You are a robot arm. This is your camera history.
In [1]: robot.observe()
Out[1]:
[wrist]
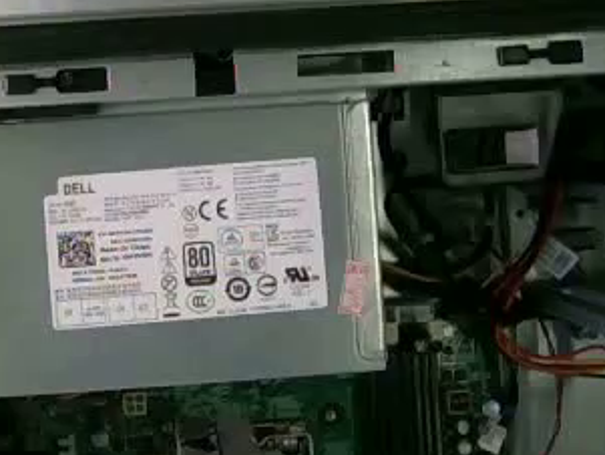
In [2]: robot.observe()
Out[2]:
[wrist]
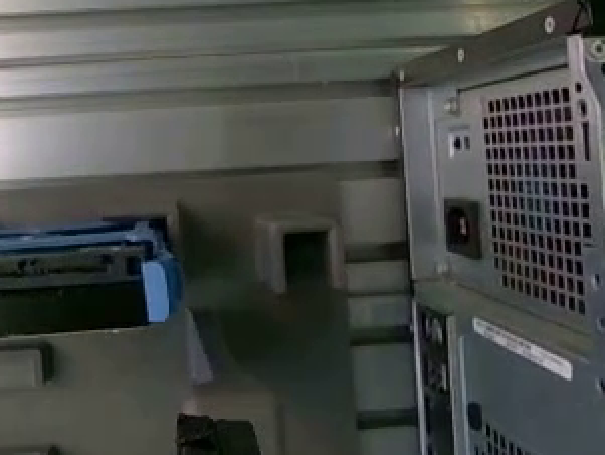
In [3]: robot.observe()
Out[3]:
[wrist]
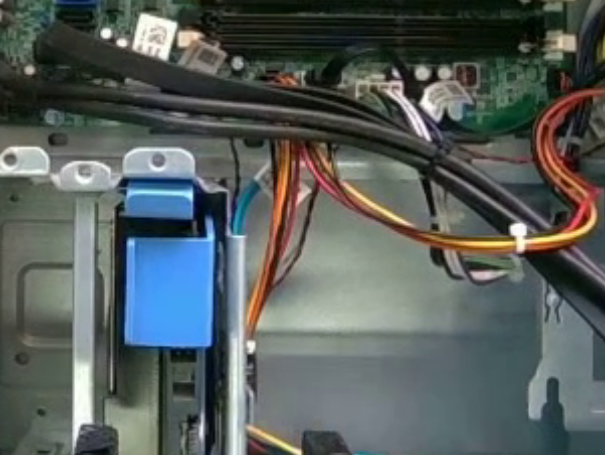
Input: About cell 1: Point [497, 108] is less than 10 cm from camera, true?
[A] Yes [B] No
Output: B
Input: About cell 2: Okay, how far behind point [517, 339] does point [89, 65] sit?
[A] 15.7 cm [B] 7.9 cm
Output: B
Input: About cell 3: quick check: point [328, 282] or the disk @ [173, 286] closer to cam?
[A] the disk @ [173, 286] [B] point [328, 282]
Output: A
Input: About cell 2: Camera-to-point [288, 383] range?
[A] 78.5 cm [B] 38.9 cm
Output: B
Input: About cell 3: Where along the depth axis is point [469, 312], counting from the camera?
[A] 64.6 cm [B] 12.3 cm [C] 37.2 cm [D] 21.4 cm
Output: C
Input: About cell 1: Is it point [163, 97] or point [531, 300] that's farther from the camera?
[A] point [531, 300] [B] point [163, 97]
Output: A
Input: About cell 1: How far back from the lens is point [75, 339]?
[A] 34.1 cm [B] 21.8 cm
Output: B
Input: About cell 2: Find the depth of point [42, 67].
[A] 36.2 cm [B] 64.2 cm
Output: A
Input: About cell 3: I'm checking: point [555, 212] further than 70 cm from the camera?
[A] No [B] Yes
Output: A
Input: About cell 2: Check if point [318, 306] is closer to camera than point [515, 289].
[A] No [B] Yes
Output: A
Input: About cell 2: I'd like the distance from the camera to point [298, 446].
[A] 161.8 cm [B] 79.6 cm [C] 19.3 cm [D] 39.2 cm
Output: D
